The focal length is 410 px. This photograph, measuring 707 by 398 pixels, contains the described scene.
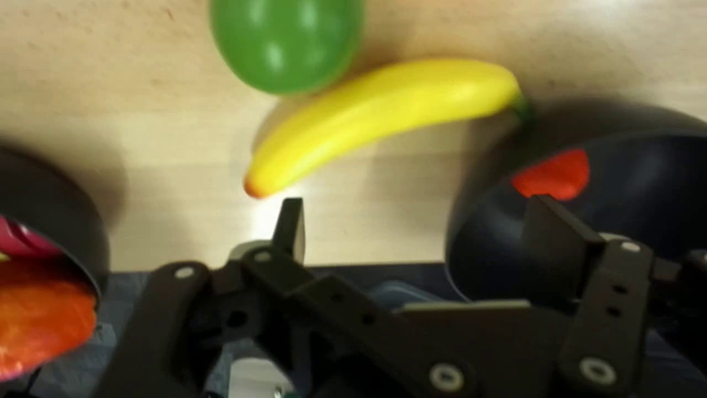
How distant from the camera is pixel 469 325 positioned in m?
0.088

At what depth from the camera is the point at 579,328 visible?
78mm

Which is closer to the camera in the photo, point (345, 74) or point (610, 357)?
point (610, 357)

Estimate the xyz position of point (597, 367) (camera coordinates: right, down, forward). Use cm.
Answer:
(4.1, 2.8, 6.9)

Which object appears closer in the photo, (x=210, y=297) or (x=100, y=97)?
(x=210, y=297)

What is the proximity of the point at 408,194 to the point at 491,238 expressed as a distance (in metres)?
0.066

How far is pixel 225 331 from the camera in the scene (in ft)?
0.342

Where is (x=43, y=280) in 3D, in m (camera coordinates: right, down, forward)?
(-0.216, 0.055, 0.282)

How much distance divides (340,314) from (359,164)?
0.207 metres

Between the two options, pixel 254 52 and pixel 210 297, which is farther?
pixel 254 52

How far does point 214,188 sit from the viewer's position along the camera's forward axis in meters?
0.301

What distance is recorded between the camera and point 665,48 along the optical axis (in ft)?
0.764

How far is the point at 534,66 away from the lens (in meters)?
0.238

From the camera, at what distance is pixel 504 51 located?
0.765 feet

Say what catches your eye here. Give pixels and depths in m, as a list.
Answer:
- banana [381,108]: 0.210 m

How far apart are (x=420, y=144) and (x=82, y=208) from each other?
23.4cm

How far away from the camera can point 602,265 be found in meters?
0.101

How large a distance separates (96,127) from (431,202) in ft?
0.767
